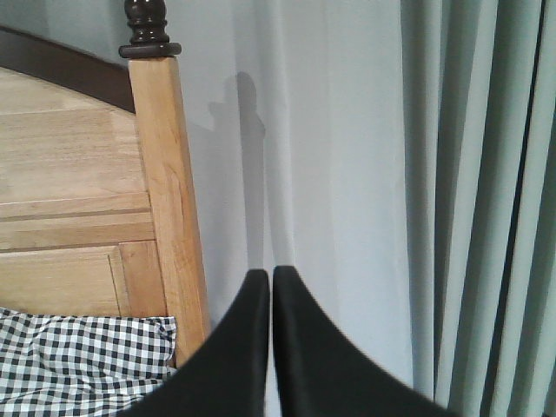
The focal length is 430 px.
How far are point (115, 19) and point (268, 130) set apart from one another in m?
0.33

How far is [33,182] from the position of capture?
0.70 meters

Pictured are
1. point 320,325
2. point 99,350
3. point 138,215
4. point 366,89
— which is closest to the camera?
point 320,325

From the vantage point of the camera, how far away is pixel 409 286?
0.86 metres

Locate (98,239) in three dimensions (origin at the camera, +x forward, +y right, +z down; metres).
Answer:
(0.734, -0.288, 0.083)

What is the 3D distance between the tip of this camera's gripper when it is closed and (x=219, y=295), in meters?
0.78

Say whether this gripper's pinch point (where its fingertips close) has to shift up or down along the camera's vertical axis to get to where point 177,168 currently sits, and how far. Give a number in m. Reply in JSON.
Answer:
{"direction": "up", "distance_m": 0.064}

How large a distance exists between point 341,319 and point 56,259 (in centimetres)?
54.8

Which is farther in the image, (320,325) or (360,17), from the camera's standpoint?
(360,17)

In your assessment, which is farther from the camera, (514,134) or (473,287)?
(473,287)

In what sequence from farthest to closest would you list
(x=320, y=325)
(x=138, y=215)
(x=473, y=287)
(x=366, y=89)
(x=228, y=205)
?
(x=473, y=287)
(x=228, y=205)
(x=366, y=89)
(x=138, y=215)
(x=320, y=325)

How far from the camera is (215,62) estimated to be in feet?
2.57

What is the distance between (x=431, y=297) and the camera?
0.97m

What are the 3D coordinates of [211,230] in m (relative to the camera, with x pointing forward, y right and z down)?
(0.858, -0.114, 0.081)

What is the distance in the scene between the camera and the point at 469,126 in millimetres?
859

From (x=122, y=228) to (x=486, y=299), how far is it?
806 mm

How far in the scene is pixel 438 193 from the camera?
36.51 inches

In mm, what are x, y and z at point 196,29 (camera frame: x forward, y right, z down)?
(767, -128, -285)

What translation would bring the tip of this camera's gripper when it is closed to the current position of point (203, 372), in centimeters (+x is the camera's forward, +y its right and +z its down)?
(-4.9, -1.1, 0.0)

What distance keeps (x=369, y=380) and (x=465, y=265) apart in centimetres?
99.9

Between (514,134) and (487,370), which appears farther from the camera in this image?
(487,370)

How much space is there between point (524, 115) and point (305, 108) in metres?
0.44

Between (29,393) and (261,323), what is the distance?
0.64 m

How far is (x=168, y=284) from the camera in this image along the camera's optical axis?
748 mm

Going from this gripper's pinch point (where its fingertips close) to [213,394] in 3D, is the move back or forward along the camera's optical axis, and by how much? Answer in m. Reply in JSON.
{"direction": "back", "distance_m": 0.057}

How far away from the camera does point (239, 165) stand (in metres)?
0.84

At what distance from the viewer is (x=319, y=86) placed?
0.78 metres
